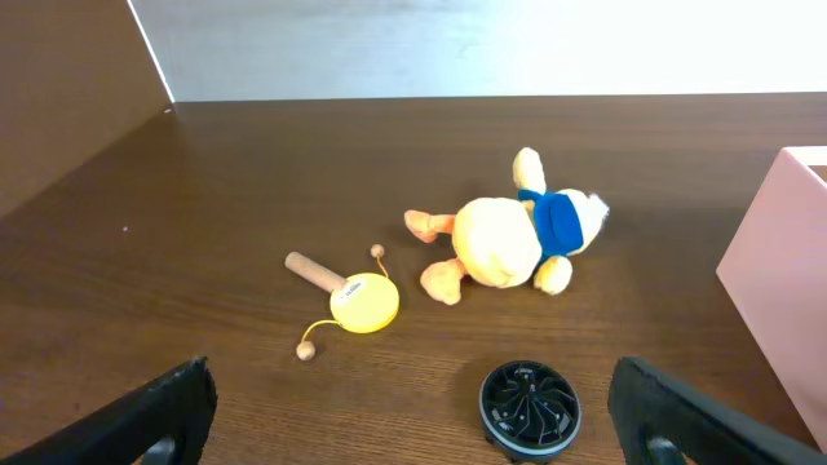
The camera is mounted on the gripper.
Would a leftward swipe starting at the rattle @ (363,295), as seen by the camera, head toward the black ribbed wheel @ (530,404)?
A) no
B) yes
A
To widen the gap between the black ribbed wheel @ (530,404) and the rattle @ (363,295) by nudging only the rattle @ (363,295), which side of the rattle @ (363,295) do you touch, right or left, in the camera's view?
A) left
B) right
B
